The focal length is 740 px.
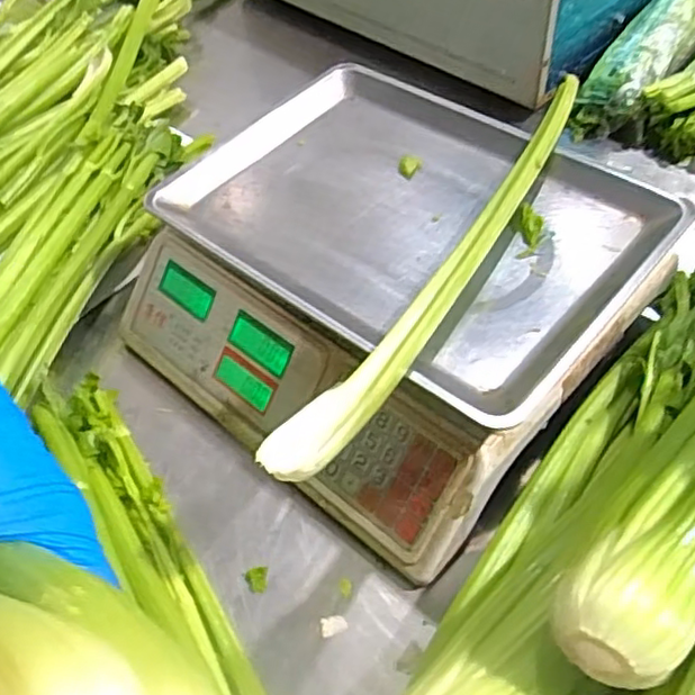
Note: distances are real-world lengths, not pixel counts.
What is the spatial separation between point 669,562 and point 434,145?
1.262 ft

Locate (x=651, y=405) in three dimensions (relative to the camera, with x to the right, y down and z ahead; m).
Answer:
(0.199, 0.038, 0.486)

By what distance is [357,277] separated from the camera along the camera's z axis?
1.740ft

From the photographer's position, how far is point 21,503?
279 millimetres

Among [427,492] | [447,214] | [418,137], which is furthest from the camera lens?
[418,137]

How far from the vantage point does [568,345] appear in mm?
467

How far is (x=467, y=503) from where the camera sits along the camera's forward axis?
0.459 m

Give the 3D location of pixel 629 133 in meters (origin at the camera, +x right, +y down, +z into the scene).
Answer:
(0.280, -0.213, 0.741)

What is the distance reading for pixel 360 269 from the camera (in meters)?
0.538

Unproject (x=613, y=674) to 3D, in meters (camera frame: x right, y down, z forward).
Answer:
(0.119, 0.146, 0.332)

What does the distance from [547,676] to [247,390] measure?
28.6cm

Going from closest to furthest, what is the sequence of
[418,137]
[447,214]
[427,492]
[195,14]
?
[427,492] < [447,214] < [418,137] < [195,14]

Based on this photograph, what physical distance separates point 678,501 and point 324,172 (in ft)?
1.231

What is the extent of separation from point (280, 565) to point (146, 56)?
64.0 centimetres

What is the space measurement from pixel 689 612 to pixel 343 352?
0.266 meters

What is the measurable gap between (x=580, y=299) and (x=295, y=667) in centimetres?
30.0

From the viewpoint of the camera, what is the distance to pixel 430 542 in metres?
0.471

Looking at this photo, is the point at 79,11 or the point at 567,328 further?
the point at 79,11

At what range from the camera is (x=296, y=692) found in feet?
1.527

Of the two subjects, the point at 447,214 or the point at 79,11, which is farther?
the point at 79,11

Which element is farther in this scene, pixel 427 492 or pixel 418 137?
pixel 418 137

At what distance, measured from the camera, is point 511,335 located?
0.484 m

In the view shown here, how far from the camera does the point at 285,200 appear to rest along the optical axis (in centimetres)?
59.2
